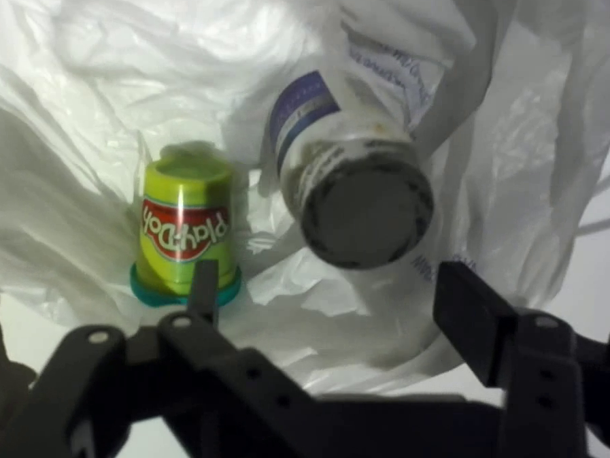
How much distance lies between the blue label near (306, 103) and the bottle near (354, 183), point to point? Give it in millimeters. Number only. 47
